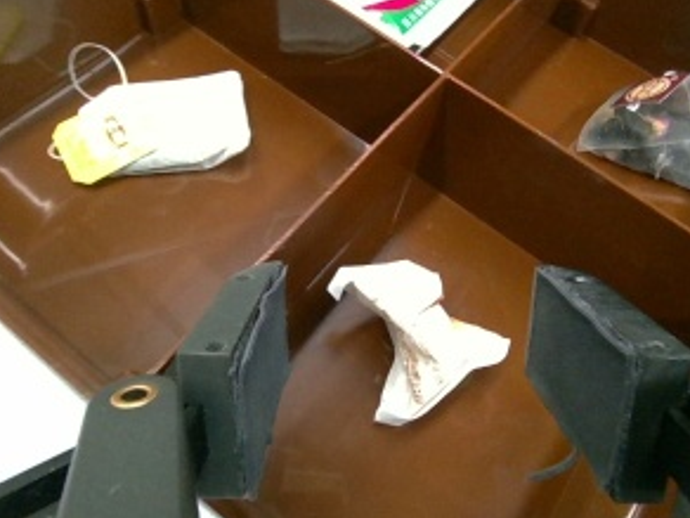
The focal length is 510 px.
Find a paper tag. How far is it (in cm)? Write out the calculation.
Position in the image: (93, 145)
Opposite edges: (64, 160), (123, 128)
Span in the image = √((123 - 64)² + (160 - 128)²) = 67 px
Real span ≈ 2.2 cm
Distance = focal length × real span / span in the image = 510 × 2.2 / 67 = 16.7 cm
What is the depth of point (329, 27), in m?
0.168
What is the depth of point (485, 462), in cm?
15.4
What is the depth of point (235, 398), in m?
0.070
